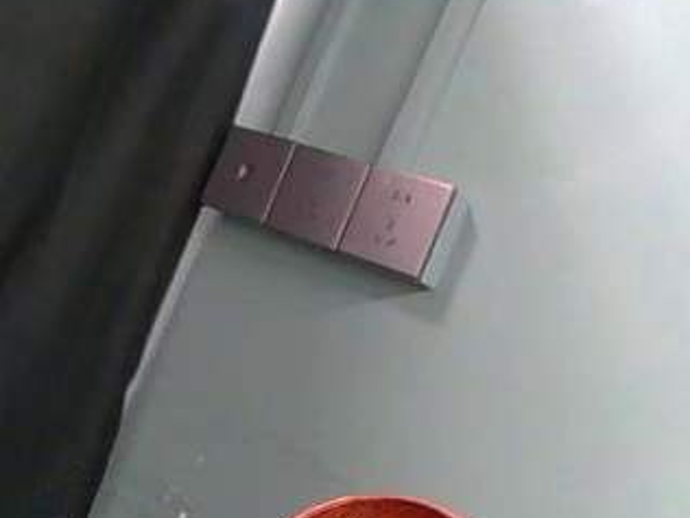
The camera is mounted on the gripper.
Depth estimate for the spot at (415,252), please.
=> 74.7 cm
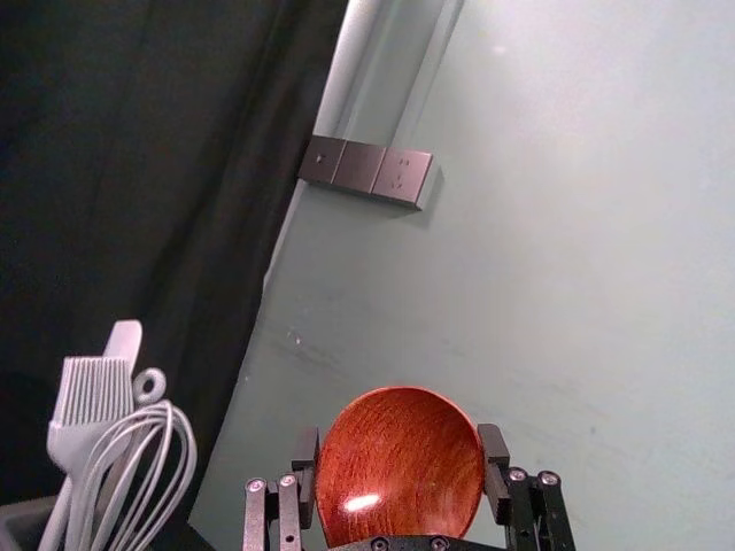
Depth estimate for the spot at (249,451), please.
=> 86.3 cm
